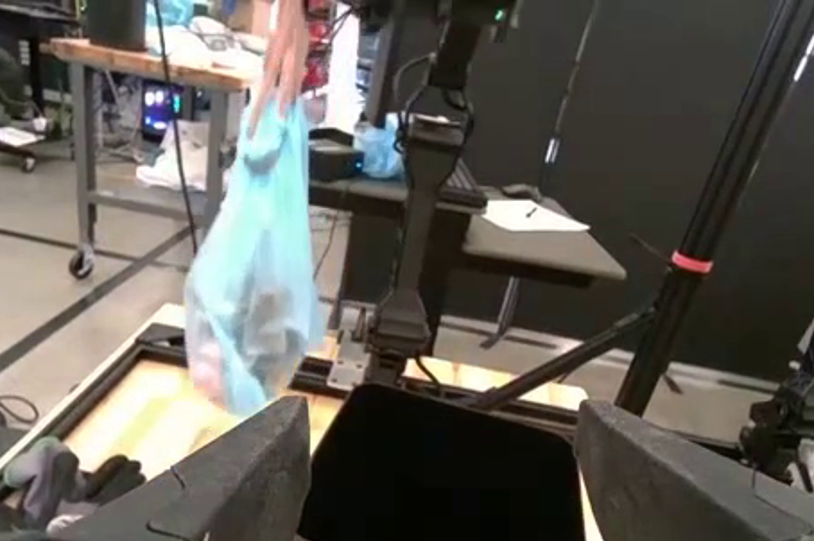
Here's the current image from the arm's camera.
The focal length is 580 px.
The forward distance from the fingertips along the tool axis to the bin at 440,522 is 33.4 centimeters.
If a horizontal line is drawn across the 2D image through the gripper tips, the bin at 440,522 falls below it.
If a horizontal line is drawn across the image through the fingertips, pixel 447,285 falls above it.
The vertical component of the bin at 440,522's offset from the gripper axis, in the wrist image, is 28.5 centimeters down.
